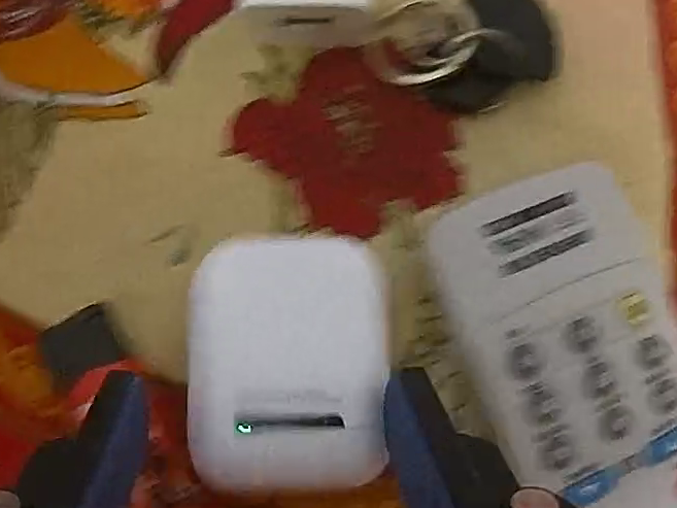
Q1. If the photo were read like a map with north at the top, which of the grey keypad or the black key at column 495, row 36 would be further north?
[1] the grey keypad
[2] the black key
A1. 2

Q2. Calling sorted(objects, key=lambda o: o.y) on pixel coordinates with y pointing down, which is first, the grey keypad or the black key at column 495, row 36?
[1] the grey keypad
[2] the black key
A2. 2

